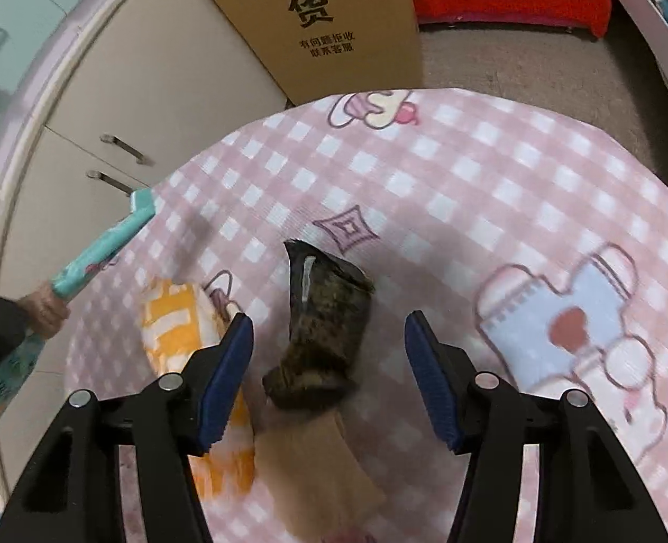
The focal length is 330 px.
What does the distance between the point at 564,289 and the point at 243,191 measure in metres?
0.181

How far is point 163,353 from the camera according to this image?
5.48 inches

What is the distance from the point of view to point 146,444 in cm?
5.4

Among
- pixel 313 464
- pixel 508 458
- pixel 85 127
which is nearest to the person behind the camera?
pixel 508 458

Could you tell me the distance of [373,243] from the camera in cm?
15.4

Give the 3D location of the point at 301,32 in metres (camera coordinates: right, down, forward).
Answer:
(-0.084, -0.607, 0.669)

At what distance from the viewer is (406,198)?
6.00 inches

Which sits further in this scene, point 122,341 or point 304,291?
point 122,341

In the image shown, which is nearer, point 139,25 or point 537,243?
point 537,243

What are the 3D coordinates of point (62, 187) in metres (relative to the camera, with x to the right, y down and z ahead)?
(-0.432, -0.118, 0.371)

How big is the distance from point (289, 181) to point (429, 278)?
9.3 cm

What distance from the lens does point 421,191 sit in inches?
5.92

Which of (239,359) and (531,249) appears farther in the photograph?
(531,249)

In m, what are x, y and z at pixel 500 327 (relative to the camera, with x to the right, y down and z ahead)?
(0.072, 0.026, 0.127)

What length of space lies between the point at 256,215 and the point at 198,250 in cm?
4.6

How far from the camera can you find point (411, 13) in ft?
2.083

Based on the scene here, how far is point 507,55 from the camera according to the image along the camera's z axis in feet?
2.740

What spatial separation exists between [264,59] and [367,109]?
830 mm

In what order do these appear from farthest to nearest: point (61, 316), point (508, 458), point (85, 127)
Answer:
1. point (85, 127)
2. point (61, 316)
3. point (508, 458)

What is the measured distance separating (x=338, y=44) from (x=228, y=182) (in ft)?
2.446

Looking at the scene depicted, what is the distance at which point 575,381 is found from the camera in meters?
0.109

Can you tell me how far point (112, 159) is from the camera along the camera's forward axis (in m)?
0.458

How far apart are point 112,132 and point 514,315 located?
0.625 m
